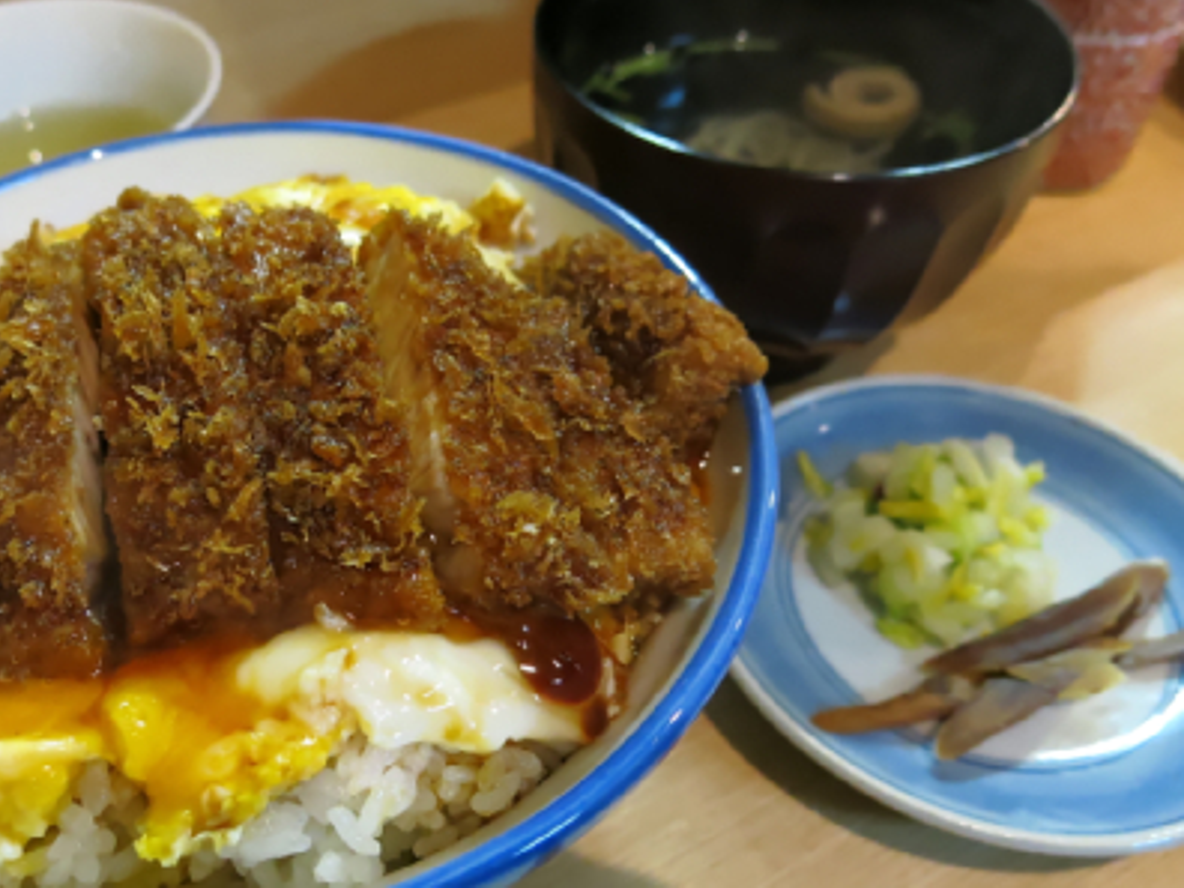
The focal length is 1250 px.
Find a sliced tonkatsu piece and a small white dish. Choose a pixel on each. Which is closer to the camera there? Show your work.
Sliced tonkatsu piece: at (174, 423), depth: about 16.7 cm
Small white dish: at (13, 82), depth: about 29.2 cm
Comparison: 16.7 < 29.2
Closer to the camera: sliced tonkatsu piece
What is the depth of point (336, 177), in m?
0.23
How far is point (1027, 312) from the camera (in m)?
0.29
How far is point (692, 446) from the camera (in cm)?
19.1
